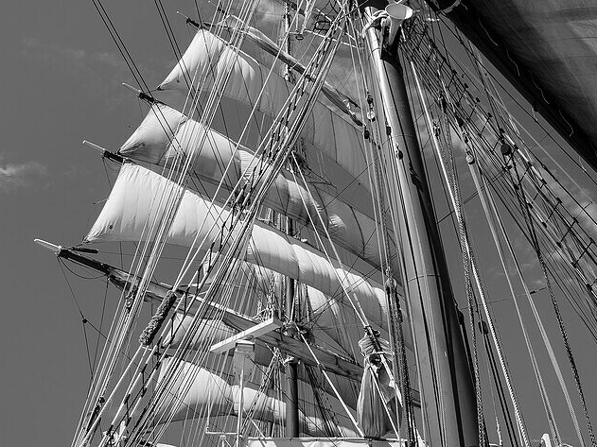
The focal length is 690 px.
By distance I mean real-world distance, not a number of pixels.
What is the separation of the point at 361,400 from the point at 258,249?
1002 centimetres

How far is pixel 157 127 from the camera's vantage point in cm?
2504

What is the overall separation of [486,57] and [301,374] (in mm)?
18596

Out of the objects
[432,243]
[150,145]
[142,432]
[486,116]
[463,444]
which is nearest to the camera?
[463,444]

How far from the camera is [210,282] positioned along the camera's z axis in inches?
355

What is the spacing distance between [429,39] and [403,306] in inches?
671

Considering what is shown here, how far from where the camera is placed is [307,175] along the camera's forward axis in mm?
27292

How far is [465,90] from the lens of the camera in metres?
9.34

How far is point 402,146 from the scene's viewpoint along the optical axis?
6.70 m

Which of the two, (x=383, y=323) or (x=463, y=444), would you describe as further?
(x=383, y=323)

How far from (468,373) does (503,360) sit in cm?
64

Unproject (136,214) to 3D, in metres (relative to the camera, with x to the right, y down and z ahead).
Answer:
(-5.56, -0.29, 23.54)

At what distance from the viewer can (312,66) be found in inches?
379

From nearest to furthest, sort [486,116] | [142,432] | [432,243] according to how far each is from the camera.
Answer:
[432,243]
[142,432]
[486,116]

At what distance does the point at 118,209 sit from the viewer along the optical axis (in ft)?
77.3

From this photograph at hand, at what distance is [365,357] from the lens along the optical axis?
11859mm

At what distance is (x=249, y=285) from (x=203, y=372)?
626cm

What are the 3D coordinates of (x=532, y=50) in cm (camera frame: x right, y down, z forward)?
(245, -182, 737)

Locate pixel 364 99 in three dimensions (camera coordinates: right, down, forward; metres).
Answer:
(0.81, -1.52, 8.52)

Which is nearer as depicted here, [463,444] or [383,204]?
[463,444]

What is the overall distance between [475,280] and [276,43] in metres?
22.8

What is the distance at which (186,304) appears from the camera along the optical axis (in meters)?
8.51

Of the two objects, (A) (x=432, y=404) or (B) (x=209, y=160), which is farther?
(B) (x=209, y=160)
